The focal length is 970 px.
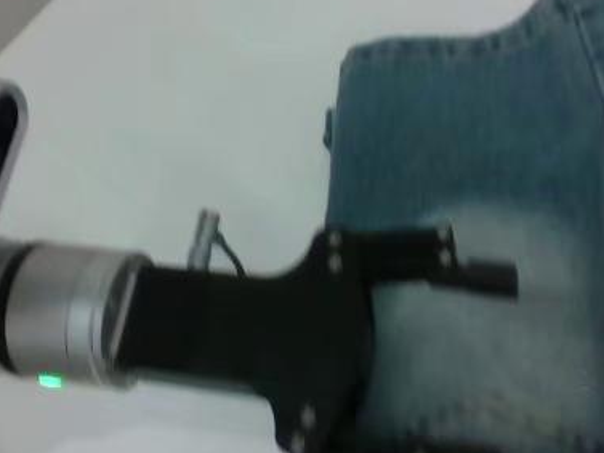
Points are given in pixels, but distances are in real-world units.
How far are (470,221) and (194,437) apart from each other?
0.600ft

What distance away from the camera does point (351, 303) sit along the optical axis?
348 millimetres

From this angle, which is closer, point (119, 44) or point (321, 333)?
point (321, 333)

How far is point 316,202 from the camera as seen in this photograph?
57.9 cm

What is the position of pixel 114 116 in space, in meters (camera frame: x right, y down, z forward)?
(-0.143, -0.085, 0.735)

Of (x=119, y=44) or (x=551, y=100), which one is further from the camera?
(x=119, y=44)

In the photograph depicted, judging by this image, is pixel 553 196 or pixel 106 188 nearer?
pixel 553 196

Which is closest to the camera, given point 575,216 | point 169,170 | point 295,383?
point 295,383

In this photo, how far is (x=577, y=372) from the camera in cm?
42.8

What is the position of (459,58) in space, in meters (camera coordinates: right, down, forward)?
(0.091, -0.098, 0.566)

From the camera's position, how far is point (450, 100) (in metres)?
0.549

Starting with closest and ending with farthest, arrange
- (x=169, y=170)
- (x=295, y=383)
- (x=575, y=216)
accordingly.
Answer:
(x=295, y=383) → (x=575, y=216) → (x=169, y=170)

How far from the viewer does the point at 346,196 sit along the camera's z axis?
540 millimetres

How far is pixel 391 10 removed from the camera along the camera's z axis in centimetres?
64.8

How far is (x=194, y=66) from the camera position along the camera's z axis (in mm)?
721

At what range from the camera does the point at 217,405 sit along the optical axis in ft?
1.704

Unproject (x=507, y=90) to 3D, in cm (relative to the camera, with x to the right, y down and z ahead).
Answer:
(11.2, -7.5, 53.7)

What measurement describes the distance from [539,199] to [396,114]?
0.351 ft

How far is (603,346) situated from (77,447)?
295 mm

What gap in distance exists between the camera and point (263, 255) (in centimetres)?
57.2

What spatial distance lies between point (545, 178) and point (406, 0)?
20.5 cm

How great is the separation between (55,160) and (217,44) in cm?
15.4

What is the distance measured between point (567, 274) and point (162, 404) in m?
0.231
